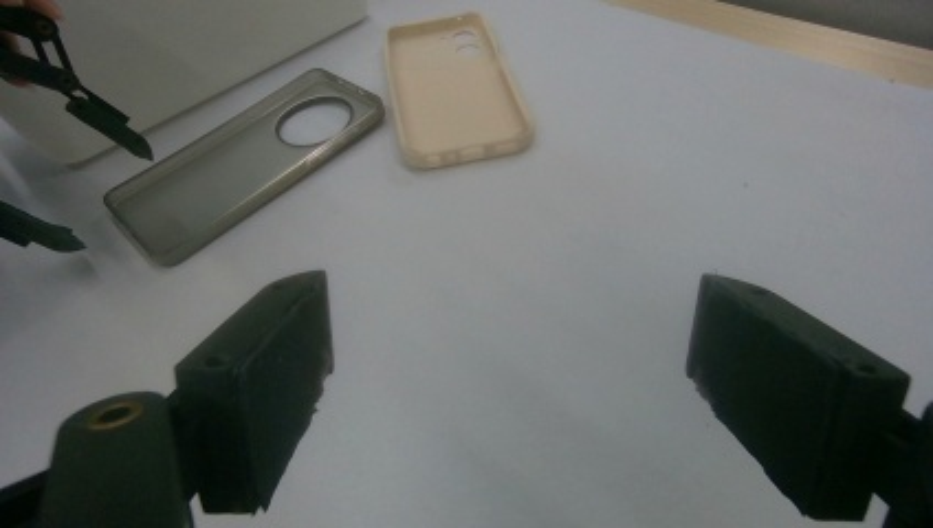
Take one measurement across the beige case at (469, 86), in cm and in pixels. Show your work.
Physical size ≈ 8.3 cm
Edges: (393, 101), (512, 79)
Size in pixels = sqrt((512 - 393)^2 + (101 - 79)^2) = 121 px
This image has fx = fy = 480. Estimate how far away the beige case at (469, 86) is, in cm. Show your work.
Distance from the camera = focal length * physical size / size in pixels = 480 * 8.3 / 121 = 32.9 cm
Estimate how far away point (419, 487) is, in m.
0.18
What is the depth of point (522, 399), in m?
0.20
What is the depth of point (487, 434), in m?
0.19
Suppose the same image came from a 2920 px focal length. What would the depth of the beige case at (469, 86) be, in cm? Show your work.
Distance from the camera = focal length * physical size / size in pixels = 2920 * 8.3 / 121 = 200.3 cm
